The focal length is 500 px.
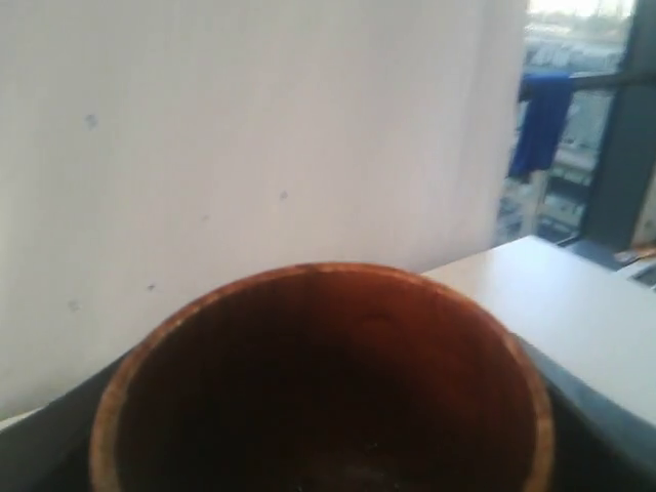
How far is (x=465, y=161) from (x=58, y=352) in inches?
23.15

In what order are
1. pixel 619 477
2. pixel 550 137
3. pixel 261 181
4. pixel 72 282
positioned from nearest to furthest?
1. pixel 619 477
2. pixel 72 282
3. pixel 261 181
4. pixel 550 137

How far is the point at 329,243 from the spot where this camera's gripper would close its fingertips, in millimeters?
548

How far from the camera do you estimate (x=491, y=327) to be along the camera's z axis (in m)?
0.093

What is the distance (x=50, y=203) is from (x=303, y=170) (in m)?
0.264

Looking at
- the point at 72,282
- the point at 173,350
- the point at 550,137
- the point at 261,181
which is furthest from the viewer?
the point at 550,137

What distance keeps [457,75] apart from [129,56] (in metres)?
0.429

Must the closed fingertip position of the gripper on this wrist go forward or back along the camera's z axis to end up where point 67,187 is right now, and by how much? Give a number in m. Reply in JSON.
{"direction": "forward", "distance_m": 0.322}

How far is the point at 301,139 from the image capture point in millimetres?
571

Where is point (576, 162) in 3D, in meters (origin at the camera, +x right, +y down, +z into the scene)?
(1.217, -0.298, 2.479)

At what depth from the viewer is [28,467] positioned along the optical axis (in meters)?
0.063

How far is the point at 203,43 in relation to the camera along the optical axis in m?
0.460

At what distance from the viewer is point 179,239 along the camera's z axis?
1.744 feet

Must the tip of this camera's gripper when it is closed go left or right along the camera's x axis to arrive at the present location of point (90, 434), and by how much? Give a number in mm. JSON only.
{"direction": "left", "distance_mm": 35}

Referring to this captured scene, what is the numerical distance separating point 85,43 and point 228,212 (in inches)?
8.49

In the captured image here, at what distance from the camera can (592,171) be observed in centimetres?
238.7

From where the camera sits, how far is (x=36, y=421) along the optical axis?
77mm

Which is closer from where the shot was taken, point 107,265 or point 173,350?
point 173,350

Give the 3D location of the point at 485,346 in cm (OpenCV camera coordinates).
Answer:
(3.0, 2.3, 9.5)

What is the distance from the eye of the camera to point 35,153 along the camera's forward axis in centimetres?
41.4

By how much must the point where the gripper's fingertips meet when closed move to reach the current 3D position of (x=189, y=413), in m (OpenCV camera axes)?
(-0.028, 0.005, -0.021)

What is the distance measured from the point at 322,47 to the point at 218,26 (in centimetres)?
12.0

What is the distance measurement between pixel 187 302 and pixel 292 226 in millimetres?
152

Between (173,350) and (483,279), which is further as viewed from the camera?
(483,279)

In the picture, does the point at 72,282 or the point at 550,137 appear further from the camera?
the point at 550,137

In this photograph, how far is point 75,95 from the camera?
41.4 cm

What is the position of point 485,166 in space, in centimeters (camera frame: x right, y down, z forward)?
(25.2, -9.1, 80.3)
